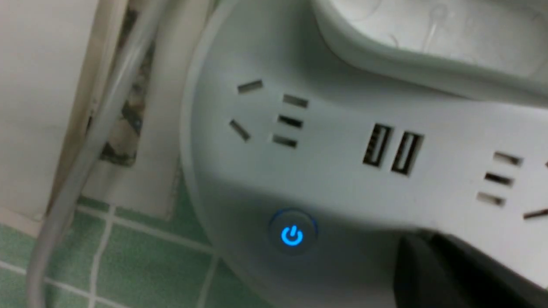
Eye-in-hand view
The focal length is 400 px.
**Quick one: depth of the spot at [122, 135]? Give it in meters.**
0.16 meters.

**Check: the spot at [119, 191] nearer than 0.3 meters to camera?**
Yes

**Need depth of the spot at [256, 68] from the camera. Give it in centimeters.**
It's roughly 12 centimeters from the lens.

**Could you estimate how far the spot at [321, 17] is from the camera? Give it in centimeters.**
About 11 centimeters from the camera.

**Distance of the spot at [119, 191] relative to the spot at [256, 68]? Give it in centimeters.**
That's roughly 8 centimeters.

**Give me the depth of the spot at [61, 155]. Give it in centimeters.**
About 13 centimeters from the camera.

